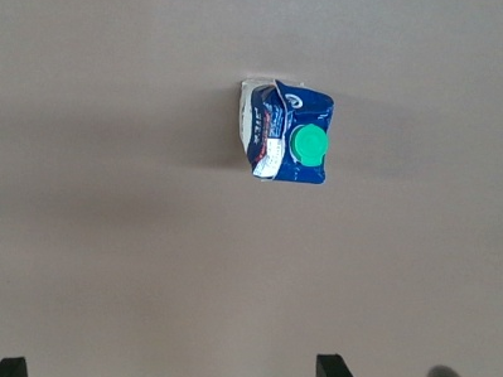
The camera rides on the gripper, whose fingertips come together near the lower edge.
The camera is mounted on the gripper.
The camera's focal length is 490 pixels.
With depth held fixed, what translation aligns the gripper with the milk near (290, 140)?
Right 8.5cm / up 6.9cm.

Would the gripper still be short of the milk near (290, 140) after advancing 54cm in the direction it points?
Nope.

